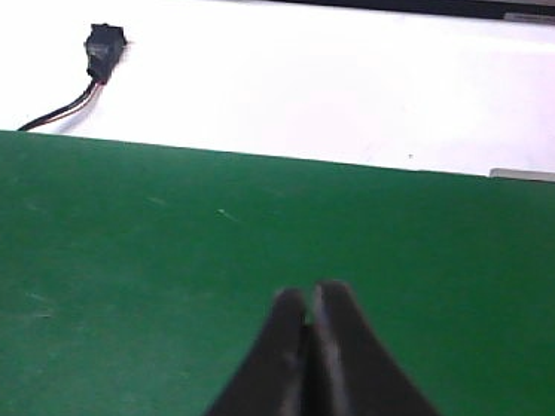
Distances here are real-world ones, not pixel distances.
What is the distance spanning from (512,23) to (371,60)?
0.324ft

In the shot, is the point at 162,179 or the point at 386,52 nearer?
the point at 162,179

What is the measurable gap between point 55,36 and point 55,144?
16.1 centimetres

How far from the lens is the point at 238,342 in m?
0.294

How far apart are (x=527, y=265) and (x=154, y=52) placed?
275 millimetres

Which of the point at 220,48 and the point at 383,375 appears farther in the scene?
the point at 220,48

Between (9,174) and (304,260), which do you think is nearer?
(304,260)

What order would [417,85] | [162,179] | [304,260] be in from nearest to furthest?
[304,260]
[162,179]
[417,85]

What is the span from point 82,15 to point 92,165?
0.191 meters

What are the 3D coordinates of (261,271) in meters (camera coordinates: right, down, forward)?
(-0.007, 0.026, 0.309)

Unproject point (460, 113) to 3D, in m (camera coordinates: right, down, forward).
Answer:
(0.109, -0.056, 0.431)

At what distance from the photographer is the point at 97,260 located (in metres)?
0.315

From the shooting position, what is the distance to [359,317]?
10.2cm

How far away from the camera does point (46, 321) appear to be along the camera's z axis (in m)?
0.302

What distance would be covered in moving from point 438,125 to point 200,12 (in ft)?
0.585

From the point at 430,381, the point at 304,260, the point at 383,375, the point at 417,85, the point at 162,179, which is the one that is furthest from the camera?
the point at 417,85

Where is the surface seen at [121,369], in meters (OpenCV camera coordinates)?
(-0.060, 0.061, 0.291)

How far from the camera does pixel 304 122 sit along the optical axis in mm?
433

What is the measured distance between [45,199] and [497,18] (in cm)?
30.9

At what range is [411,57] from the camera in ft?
1.495

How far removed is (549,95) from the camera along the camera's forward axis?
43.4 centimetres

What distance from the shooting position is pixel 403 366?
0.286 meters

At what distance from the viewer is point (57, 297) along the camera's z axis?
1.009 ft
